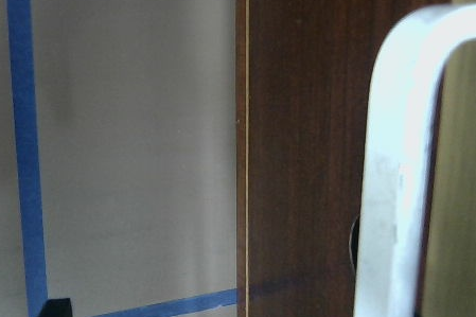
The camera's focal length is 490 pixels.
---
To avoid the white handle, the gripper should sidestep left.
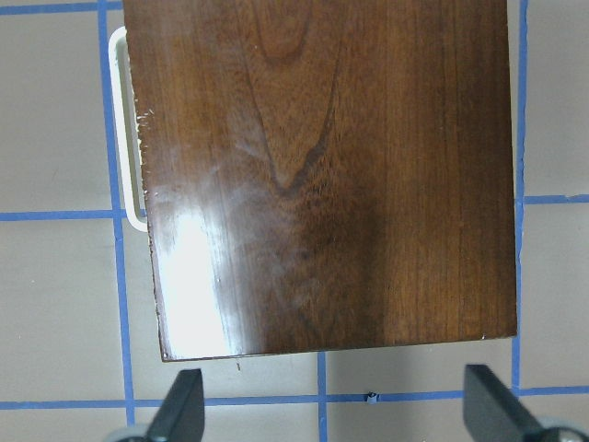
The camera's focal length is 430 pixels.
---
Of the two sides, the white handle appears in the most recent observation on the left.
